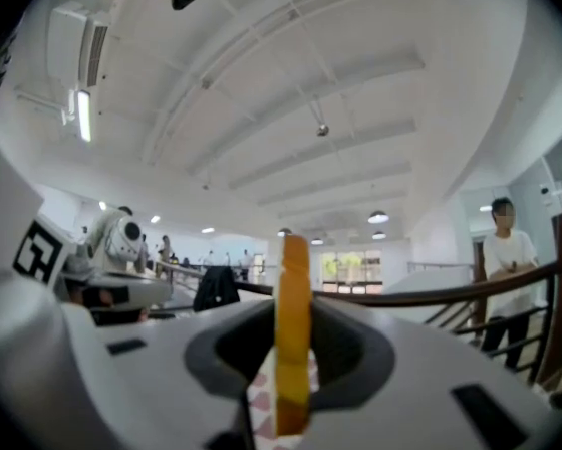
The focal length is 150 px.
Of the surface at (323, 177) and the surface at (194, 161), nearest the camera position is the surface at (194, 161).
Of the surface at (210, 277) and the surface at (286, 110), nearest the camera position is the surface at (210, 277).
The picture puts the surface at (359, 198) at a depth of 4.93 m.
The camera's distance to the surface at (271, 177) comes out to 4.36 m.
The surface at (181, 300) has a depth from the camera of 1.29 m.
